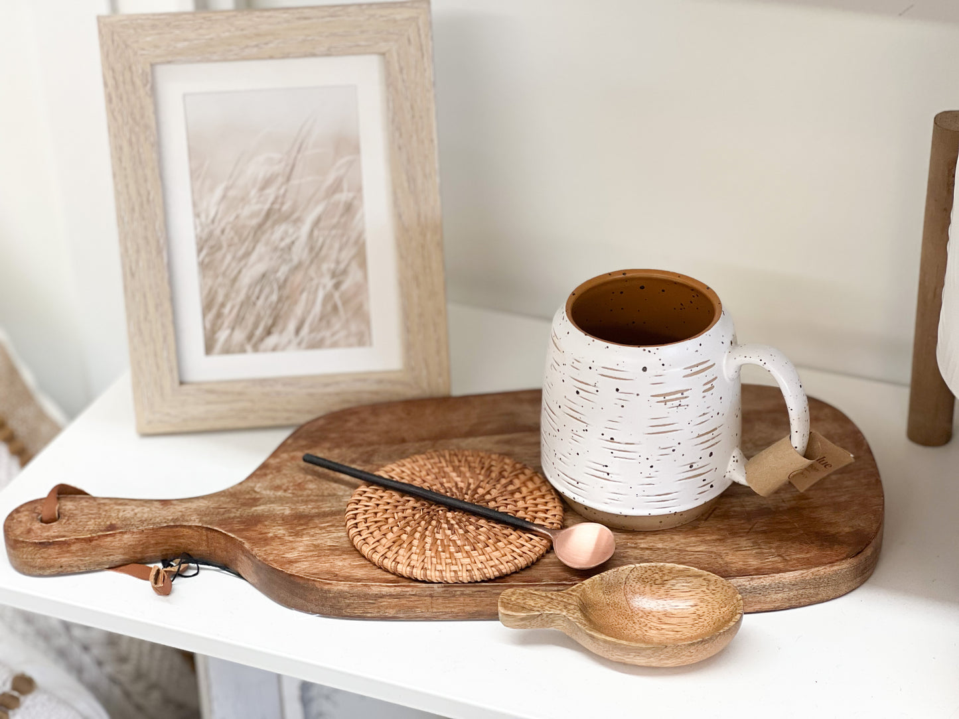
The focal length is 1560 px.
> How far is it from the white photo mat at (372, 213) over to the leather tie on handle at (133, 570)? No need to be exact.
23 centimeters
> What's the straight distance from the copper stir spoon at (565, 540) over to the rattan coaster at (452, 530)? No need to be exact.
5 centimeters
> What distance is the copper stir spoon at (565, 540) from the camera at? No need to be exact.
73 centimeters
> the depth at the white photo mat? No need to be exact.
84 centimeters
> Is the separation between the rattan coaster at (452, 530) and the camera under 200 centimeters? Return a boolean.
true
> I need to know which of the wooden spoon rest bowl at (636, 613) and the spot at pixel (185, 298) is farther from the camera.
the spot at pixel (185, 298)
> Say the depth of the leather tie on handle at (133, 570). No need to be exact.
76 centimeters
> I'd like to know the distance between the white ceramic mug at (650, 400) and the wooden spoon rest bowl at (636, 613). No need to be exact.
10 centimeters
